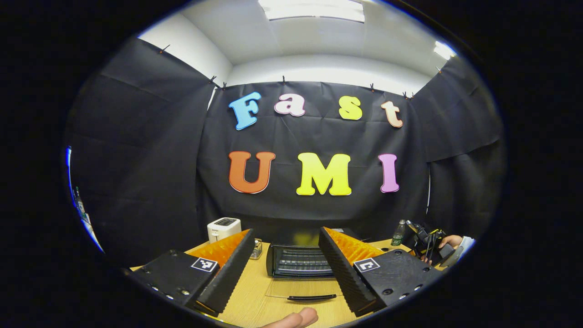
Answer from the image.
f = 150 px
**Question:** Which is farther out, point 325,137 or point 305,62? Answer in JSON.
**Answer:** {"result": "point 305,62"}

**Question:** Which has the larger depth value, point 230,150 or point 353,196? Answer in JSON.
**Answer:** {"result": "point 230,150"}

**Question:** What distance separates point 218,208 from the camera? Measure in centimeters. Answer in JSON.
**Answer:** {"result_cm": 79.7}

